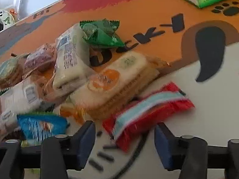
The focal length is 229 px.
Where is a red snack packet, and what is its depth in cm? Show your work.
Location: (147, 113)
Edge pixels: (111, 138), (182, 93)
Size in pixels = sqrt((182 - 111)**2 + (138 - 93)**2) = 84 px
Physical size ~ 6.7 cm
Depth = focal length * physical size / size in pixels = 229 * 6.7 / 84 = 18.3 cm
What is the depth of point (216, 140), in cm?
14.6
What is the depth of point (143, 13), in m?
0.337
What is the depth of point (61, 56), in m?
0.248
